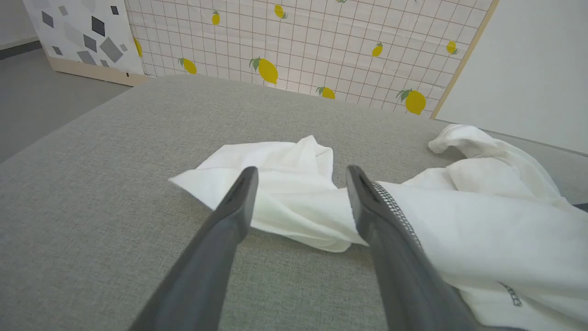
Prompt: Find the distance between pixel (321,98) and the camera. Answer in meters.
Response: Around 0.408 m

Prompt: Which object lies further away from the lens, pixel (346,266) or pixel (103,26)?
Response: Pixel (103,26)

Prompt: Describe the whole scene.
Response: A grey, fabric-like surface fills most of the view, with rumpled white cloth spread across its middle and right side. Upright panels stand along the back, one with yellow lemons on a white grid, one with grey shapes and one plain white. Two dark gripper fingers extend into the view from the bottom.

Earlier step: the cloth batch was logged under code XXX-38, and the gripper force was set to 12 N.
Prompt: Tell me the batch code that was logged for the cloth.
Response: The cloth batch code was XXX-38.

Prompt: I need to know: is the lemon-patterned panel at (275,46) nearer the camera than pixel (110,86) is?
Response: Yes

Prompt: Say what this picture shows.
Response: A gripper's two dark fingers reach toward crumpled white cloth on a grey surface, with patterned panels behind it.

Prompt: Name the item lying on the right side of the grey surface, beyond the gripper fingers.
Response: It is a crumpled piece of white fabric.

